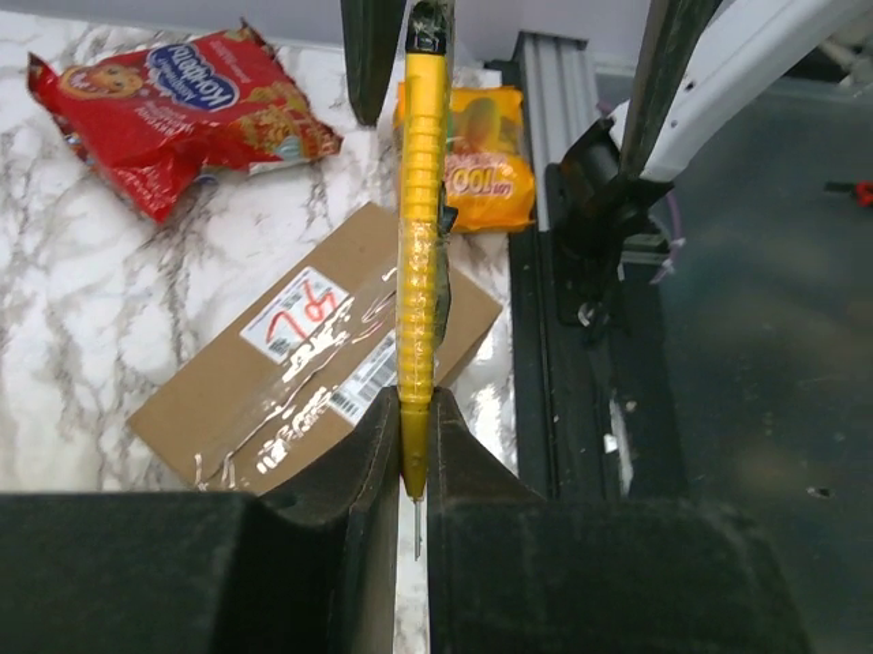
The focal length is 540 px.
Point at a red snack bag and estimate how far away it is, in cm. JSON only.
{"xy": [161, 115], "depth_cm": 47.9}
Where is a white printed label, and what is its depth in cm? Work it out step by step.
Position in the image: (310, 296)
Opposite edges: (258, 349), (329, 279)
Apparent span = √((329 - 258)² + (349 - 279)²) = 100 px
True span ≈ 7.6 cm
Distance = focal length × true span / apparent span = 540 × 7.6 / 100 = 41.0 cm
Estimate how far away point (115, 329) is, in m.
0.47
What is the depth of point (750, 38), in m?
0.35
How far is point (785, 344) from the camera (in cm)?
56.4
